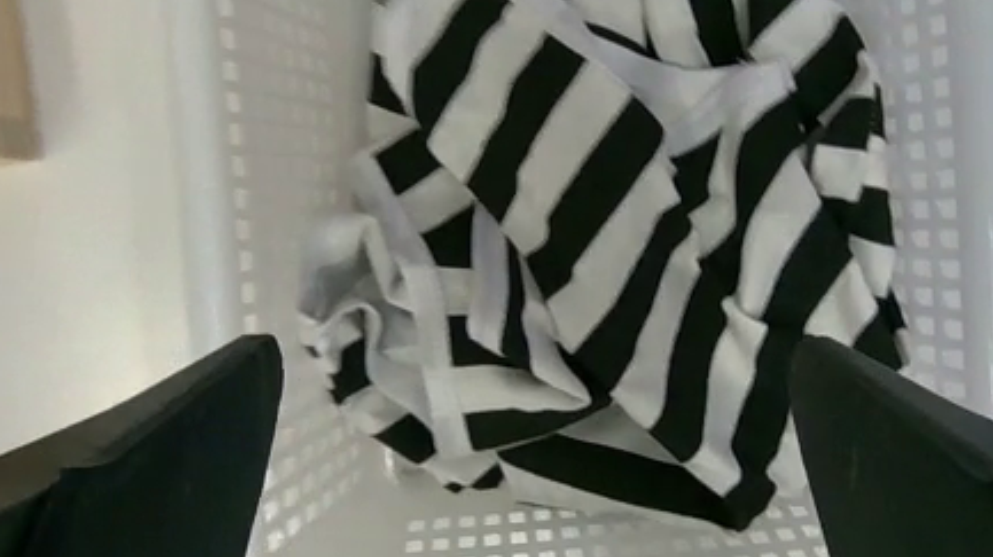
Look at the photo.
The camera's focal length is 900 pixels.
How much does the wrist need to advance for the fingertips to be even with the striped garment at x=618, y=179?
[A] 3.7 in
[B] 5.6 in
B
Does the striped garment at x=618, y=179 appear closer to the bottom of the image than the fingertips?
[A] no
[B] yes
A
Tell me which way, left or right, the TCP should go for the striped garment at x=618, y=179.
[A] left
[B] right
B
